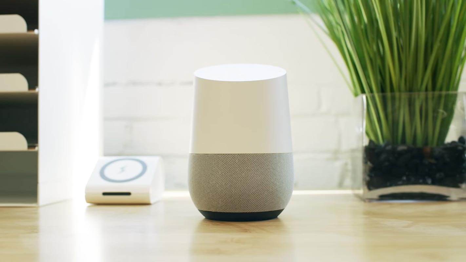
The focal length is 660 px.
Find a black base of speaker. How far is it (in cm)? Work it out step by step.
Location: (241, 216)
Edges: (203, 215), (282, 210)
Span in pixels = √((282 - 203)² + (215 - 210)²) = 79 px
True span ≈ 7.4 cm
Distance from the camera = focal length × true span / span in pixels = 660 × 7.4 / 79 = 61.8 cm
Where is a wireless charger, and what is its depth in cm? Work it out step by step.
Location: (126, 180)
Edges: (86, 186), (163, 176)
Span in pixels = √((163 - 86)² + (186 - 176)²) = 78 px
True span ≈ 9.6 cm
Distance from the camera = focal length × true span / span in pixels = 660 × 9.6 / 78 = 81.2 cm
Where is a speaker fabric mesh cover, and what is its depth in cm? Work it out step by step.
Location: (241, 182)
Edges: (188, 182), (293, 181)
Span in pixels = √((293 - 188)² + (182 - 181)²) = 105 px
True span ≈ 9.4 cm
Distance from the camera = focal length × true span / span in pixels = 660 × 9.4 / 105 = 59.1 cm
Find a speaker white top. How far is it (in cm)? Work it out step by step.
Location: (241, 110)
Edges: (193, 111), (288, 109)
Span in pixels = √((288 - 193)² + (111 - 109)²) = 95 px
True span ≈ 8.6 cm
Distance from the camera = focal length × true span / span in pixels = 660 × 8.6 / 95 = 59.7 cm
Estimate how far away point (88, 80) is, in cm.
94.3
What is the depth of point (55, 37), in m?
0.81
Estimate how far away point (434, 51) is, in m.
0.76
